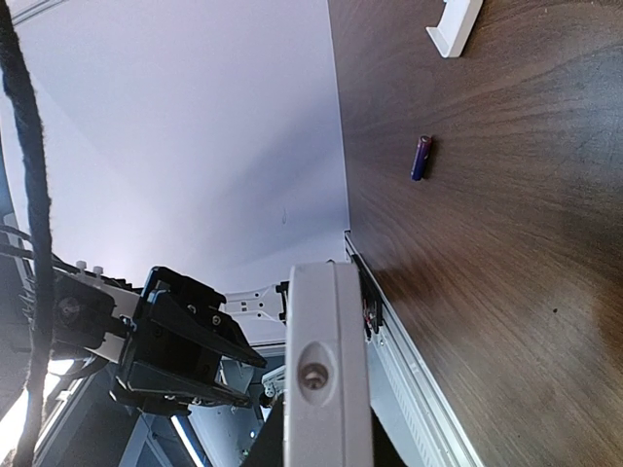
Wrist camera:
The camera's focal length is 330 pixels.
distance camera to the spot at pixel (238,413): 5582 millimeters
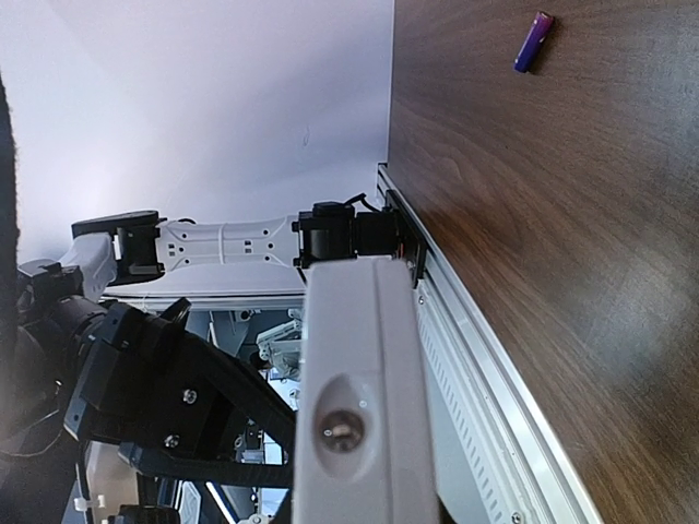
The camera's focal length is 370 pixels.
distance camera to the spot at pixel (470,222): 310 millimeters
